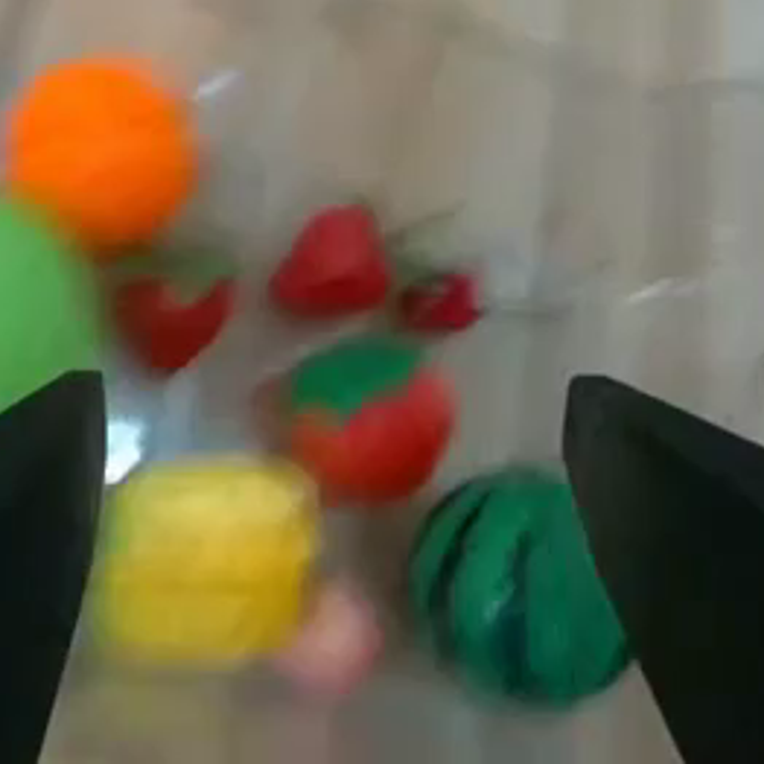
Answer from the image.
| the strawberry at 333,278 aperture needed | 31 millimetres |
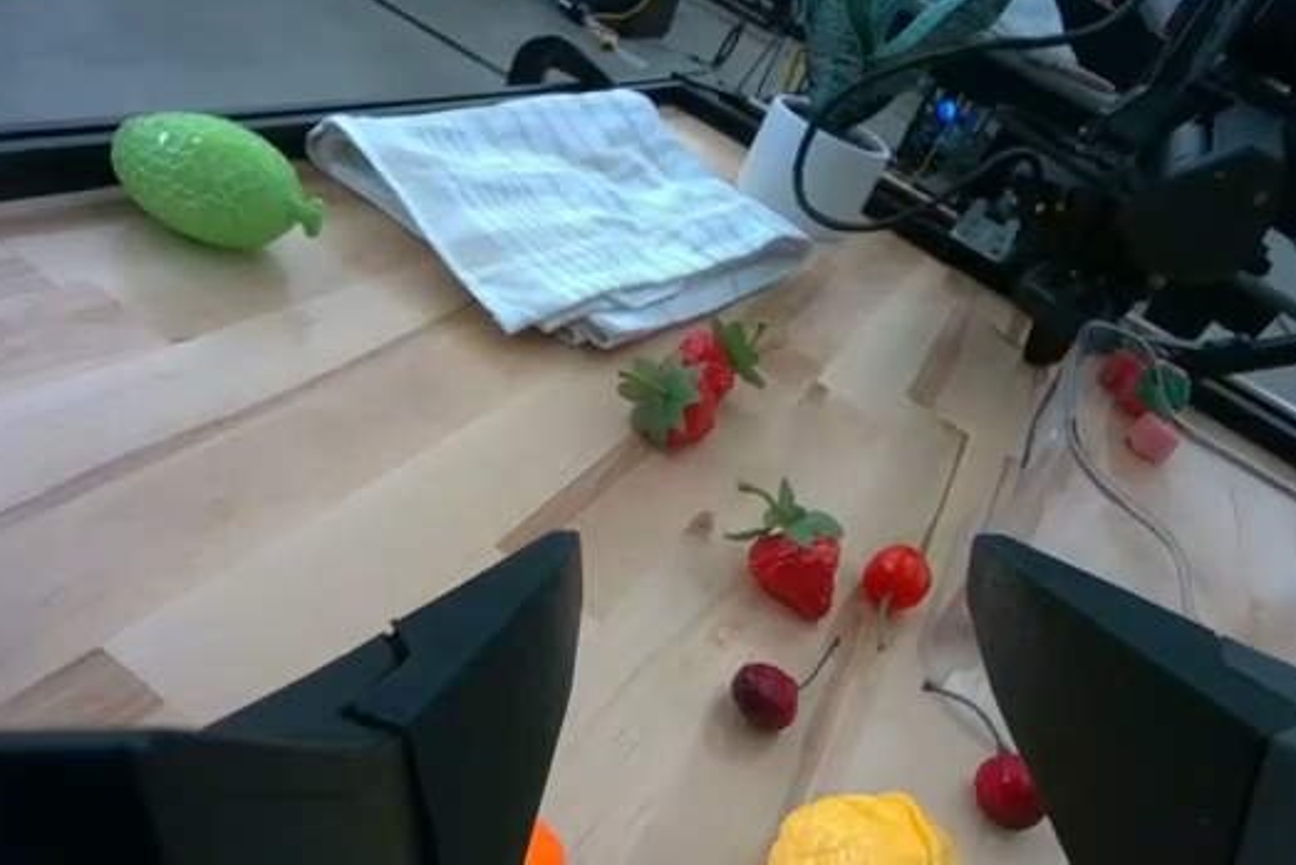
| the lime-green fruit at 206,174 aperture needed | 44 millimetres |
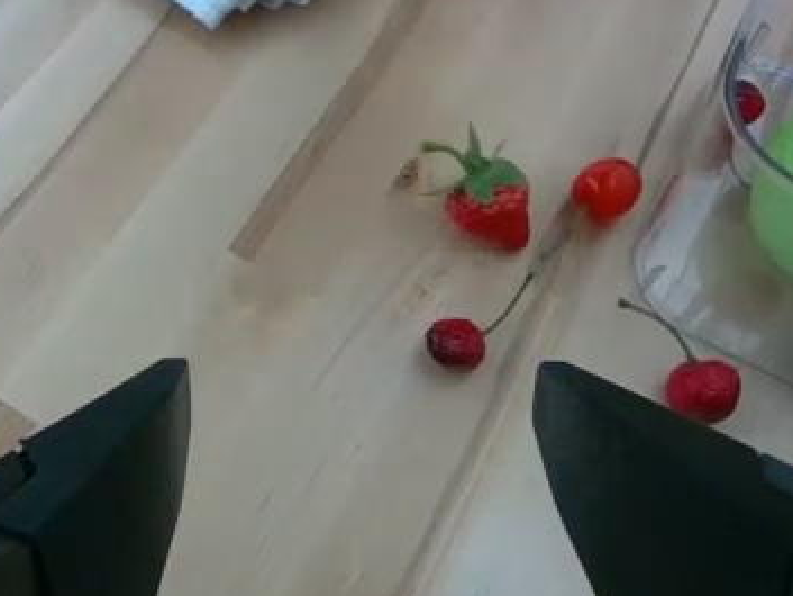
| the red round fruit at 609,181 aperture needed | 24 millimetres |
